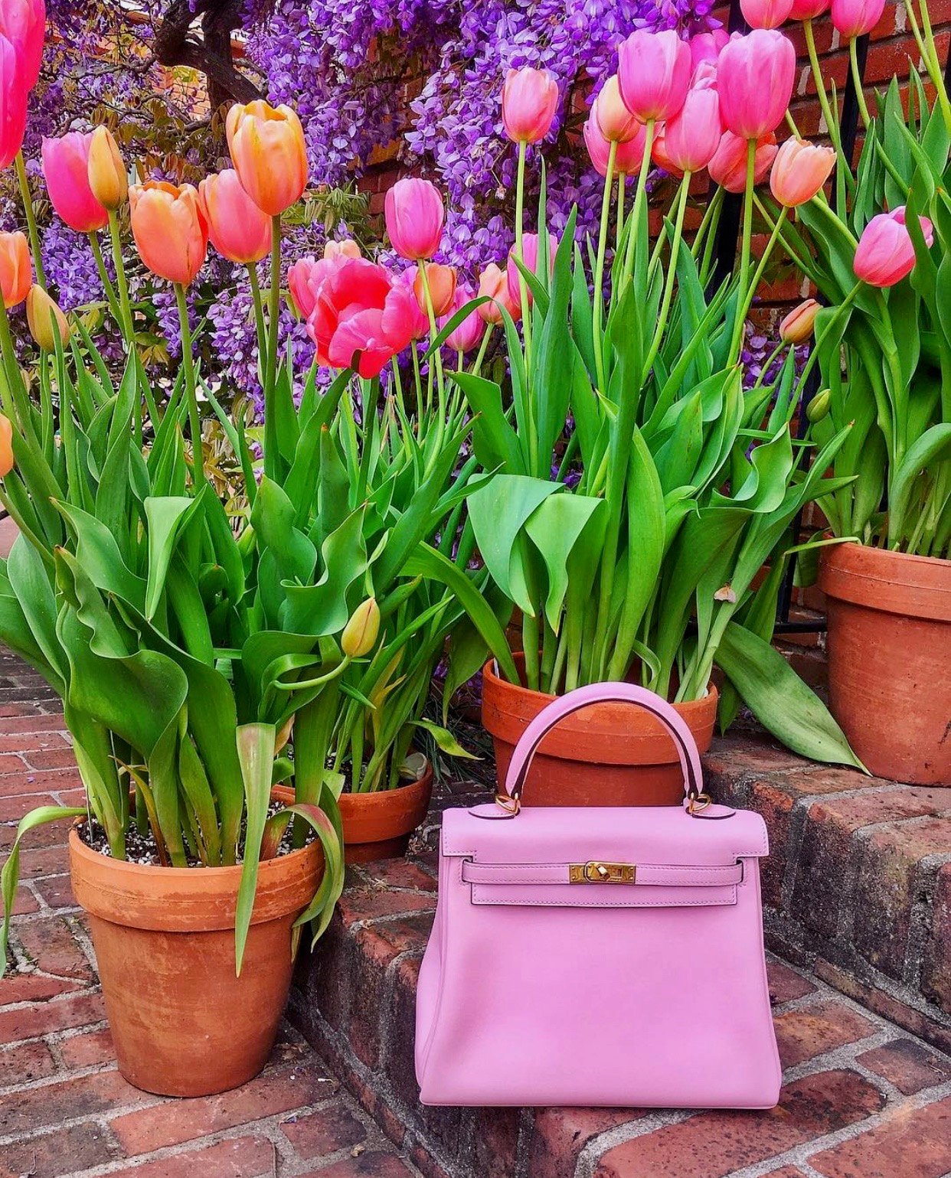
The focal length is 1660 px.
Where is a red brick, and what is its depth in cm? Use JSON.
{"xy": [222, 1108], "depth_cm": 139.9}
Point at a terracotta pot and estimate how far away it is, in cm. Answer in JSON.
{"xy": [192, 963], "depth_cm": 135.3}
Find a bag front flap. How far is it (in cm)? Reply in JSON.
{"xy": [605, 834], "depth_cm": 121.2}
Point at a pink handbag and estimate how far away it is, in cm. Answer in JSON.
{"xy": [596, 948], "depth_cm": 121.2}
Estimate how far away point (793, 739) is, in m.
1.601
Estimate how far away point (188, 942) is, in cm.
134.4
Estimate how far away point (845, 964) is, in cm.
141.5
